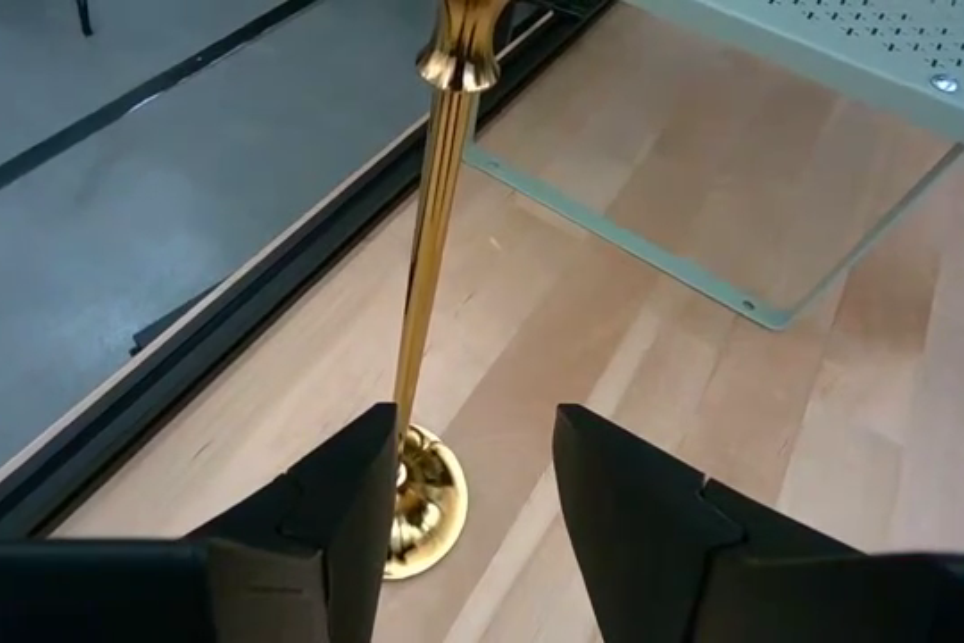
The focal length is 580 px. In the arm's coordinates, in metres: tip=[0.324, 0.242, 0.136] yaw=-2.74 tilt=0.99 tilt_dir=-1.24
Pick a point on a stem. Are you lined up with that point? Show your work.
Stem: pixel (425, 268)
Spot straight below the gripper: (410, 595)
Offset right in the image ≈ -0.011 m, after correcting for the viewing angle (in raw pixels, the point is right of the landing spot)
Offset up in the image ≈ 0.026 m
Image right, in the arm's axes = (cos(yaw), sin(yaw)) = (cos(-2.74), sin(-2.74)) = (-0.920, -0.391)
Image up, in the arm's axes = (-sin(yaw), cos(yaw)) = (0.391, -0.920)
Move = offset right × image right + offset up × image up = -0.011 × (-0.920, -0.391) + 0.026 × (0.391, -0.920) = (0.020, -0.020) m
Goal = tip + move = (0.324, 0.242) + (0.020, -0.020) = (0.344, 0.222) m
Length of the move = √(0.020² + (-0.020)²) = 0.028 m
Lined up (within 0.02 m)? 0.028 ≥ 0.02, so no
